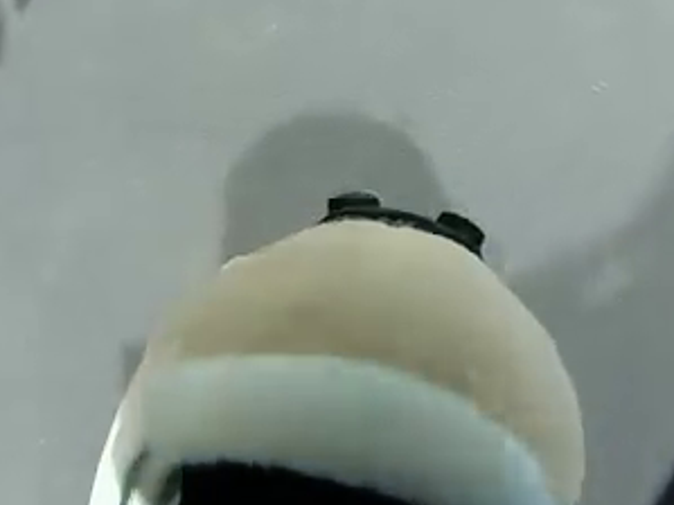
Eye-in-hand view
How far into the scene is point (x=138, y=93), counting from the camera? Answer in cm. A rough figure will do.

16

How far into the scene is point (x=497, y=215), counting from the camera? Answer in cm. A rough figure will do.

15

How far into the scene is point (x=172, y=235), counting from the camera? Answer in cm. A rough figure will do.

15

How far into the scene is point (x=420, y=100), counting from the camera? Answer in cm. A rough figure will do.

15

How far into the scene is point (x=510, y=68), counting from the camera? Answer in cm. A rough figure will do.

16

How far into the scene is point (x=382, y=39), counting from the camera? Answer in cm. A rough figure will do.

16

